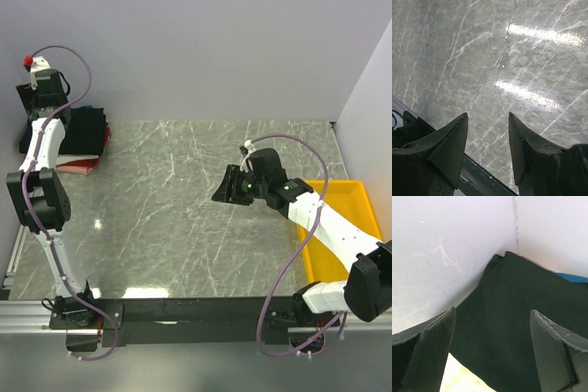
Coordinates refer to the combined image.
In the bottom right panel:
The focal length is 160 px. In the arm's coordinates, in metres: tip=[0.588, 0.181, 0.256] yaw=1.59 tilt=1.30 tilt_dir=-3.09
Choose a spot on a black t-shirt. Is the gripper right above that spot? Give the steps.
Black t-shirt: pixel (524, 313)
Where the gripper would land: (506, 336)
Gap right in the picture ≈ 0.031 m
Gap up in the picture ≈ 0.039 m
Picture right, in the arm's axes = (cos(yaw), sin(yaw)) = (cos(1.59), sin(1.59)) = (-0.019, 1.000)
Picture up, in the arm's axes = (-sin(yaw), cos(yaw)) = (-1.000, -0.019)
Move = gap right × picture right + gap up × picture up = 0.031 × (-0.019, 1.000) + 0.039 × (-1.000, -0.019) = (-0.040, 0.030) m
Target = tip + move = (0.588, 0.181) + (-0.040, 0.030) = (0.548, 0.211) m
Distance to move = √((-0.040)² + 0.030²) = 0.050 m
Lined up (within 0.02 m)? 0.050 ≥ 0.02, so no
